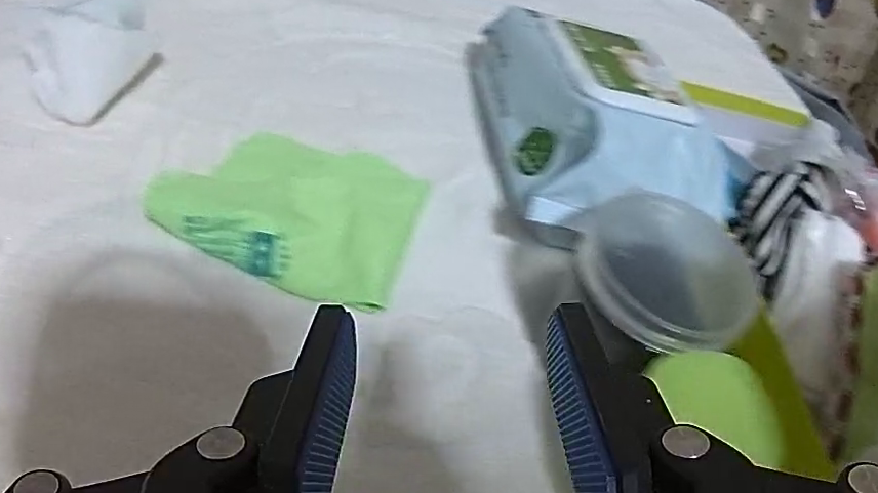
> Looking at the green cloth at pixel (314, 222), how wide is it? Answer in inches. Leave out the unit.
3.7
> Tell me how far into the scene the green cloth at pixel (314, 222) sits, measured from the camera. Answer in inches. Leave out the unit.
9.9
> Checking: how far is the white tissue at pixel (86, 51) from the green cloth at pixel (314, 222)? Answer in inches. Leave out the unit.
5.2
> I'd like the distance from the camera to the white tissue at pixel (86, 51). Answer in inches. Leave out the unit.
9.8
